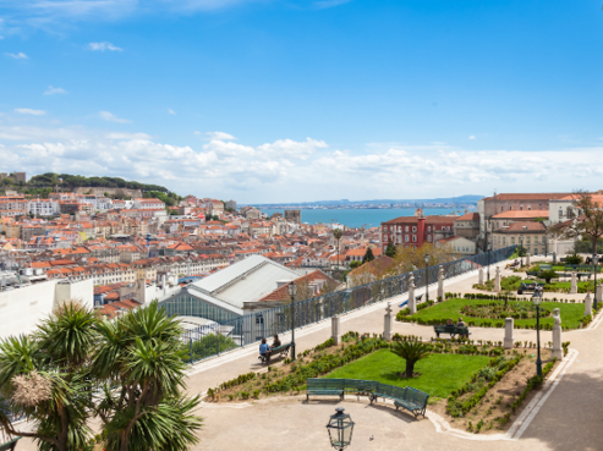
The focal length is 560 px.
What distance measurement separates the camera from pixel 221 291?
6013 cm

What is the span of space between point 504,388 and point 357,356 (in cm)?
573

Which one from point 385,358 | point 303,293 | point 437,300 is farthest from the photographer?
point 303,293

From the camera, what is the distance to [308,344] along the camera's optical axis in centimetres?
2228

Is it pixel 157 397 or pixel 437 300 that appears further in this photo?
pixel 437 300

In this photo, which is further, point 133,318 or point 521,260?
point 521,260

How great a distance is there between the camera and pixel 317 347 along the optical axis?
834 inches

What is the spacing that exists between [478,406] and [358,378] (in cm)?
418

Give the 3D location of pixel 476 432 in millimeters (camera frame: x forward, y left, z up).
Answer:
(12754, -4016, -4743)

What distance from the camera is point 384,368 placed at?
18326mm

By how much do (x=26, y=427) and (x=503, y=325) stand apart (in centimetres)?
1901

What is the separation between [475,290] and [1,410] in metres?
30.2

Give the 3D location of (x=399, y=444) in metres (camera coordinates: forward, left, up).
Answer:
(12.38, -2.18, -4.86)

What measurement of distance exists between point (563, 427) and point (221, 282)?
2026 inches

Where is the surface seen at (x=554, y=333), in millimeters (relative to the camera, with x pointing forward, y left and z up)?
(18585, -8501, -3613)

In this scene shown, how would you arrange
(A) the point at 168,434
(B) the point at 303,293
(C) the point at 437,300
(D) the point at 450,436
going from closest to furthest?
(A) the point at 168,434
(D) the point at 450,436
(C) the point at 437,300
(B) the point at 303,293

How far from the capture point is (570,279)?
1423 inches

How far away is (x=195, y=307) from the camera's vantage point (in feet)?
160

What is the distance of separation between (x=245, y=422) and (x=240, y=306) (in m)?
43.9

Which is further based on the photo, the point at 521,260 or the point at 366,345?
the point at 521,260

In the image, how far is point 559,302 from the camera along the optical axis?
29212 mm

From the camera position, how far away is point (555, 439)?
1194 centimetres

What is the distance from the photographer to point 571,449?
1136 centimetres
